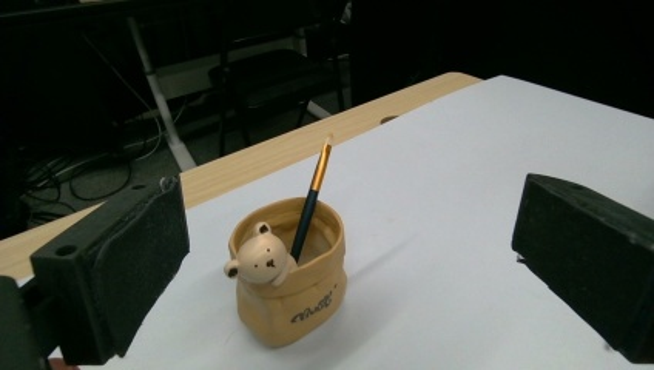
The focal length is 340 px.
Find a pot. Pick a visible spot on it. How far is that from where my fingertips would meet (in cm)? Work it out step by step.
Where the fingertips would meet: pixel (356, 190), depth ≈ 11.2 cm
Pot: pixel (290, 301), depth ≈ 21.3 cm
Forward = object depth − fingertip depth = 21.3 − 11.2 = 10.1 cm
Right of the fingertips ≈ -3.3 cm
Down from the fingertips ≈ 7.2 cm
Distance = √(forward² + right² + down²) = √(10.1² + (-3.3)² + 7.2²) = 12.8 cm
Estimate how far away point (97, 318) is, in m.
0.060
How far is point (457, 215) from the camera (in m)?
0.338
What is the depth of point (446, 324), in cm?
25.0
